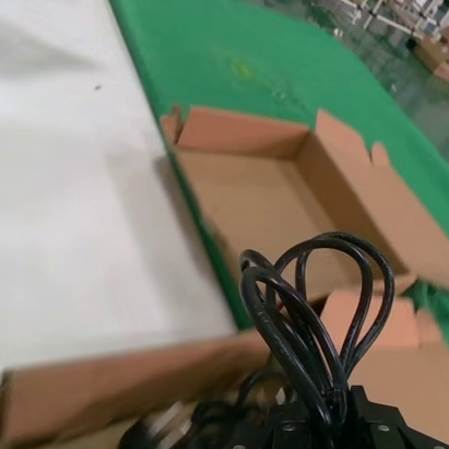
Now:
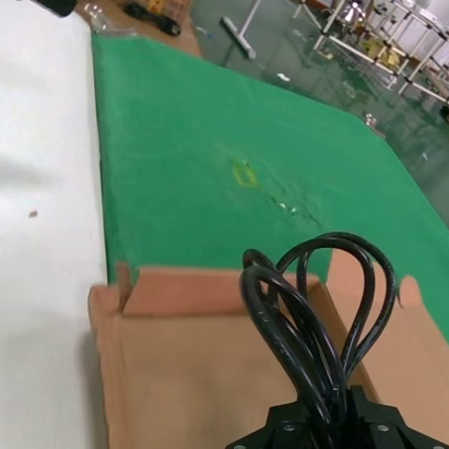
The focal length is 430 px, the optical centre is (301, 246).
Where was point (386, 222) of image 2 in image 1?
[358, 110]
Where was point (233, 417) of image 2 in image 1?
[261, 211]
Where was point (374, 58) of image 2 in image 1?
out of view
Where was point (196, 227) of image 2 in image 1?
[212, 102]
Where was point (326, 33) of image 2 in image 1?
out of view
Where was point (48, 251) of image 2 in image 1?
[115, 111]
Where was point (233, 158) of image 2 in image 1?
[229, 58]
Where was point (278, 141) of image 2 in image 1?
[262, 47]
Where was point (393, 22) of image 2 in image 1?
out of view
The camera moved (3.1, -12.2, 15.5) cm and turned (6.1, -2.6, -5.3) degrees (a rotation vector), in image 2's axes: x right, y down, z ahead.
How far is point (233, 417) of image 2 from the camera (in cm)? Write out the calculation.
In image 1: (261, 211)
Lens distortion: small
With the camera's turn undone = (261, 211) rotated by (-6.1, 2.6, 5.3) degrees = (282, 254)
Shift in y = 254 - 417 = -163 px
Pixels from centre = 254 - 246 = 8 px
Depth = (focal length * move down - pixels from centre * move ahead) / shift = (430 * (-12.2) - 8 * 15.5) / (-163) = (-5246 - 124) / (-163) = -5370 / (-163) = 32.9 cm
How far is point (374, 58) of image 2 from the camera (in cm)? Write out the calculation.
In image 1: out of view, so can't triangulate
Depth: about 456.4 cm
